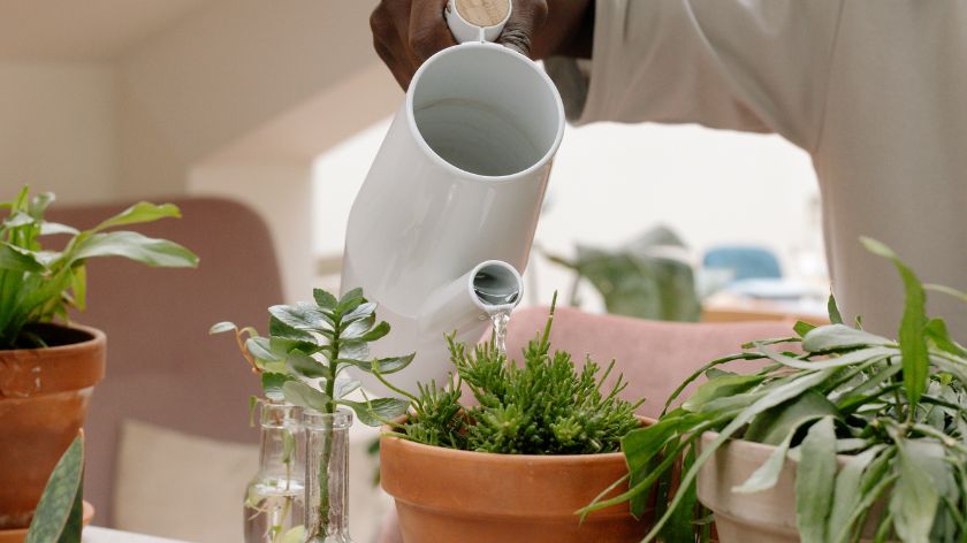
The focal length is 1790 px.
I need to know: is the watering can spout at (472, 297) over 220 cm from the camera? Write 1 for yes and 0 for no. 0
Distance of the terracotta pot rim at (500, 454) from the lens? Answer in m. About 1.069 m
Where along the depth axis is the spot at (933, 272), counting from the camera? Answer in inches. About 70.6 in
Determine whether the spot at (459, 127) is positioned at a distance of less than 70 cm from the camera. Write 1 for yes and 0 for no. 0
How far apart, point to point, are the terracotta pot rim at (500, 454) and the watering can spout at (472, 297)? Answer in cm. About 16.4 cm
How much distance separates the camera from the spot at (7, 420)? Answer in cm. About 137.9 cm
